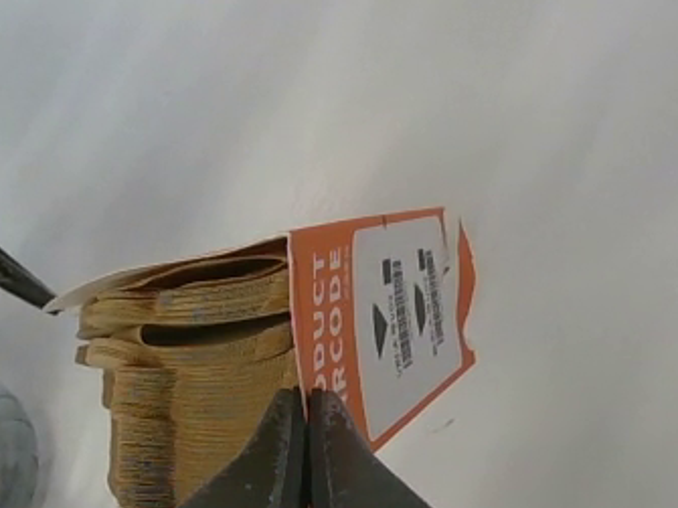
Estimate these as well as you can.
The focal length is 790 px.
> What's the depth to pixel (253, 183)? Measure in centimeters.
43cm
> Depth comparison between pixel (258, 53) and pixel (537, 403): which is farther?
pixel (258, 53)
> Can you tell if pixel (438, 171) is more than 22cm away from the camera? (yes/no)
yes
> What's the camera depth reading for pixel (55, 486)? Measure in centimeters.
40cm
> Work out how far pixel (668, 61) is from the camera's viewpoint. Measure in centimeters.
37cm
